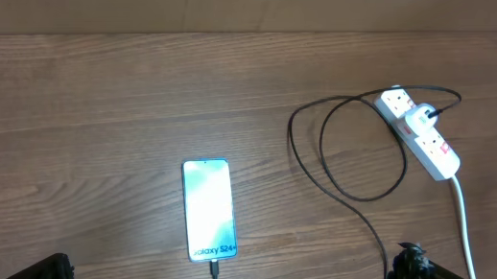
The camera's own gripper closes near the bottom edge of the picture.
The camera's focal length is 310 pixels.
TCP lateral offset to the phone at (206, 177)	27 millimetres to the left
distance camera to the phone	507 millimetres
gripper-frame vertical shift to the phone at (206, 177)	176 millimetres down
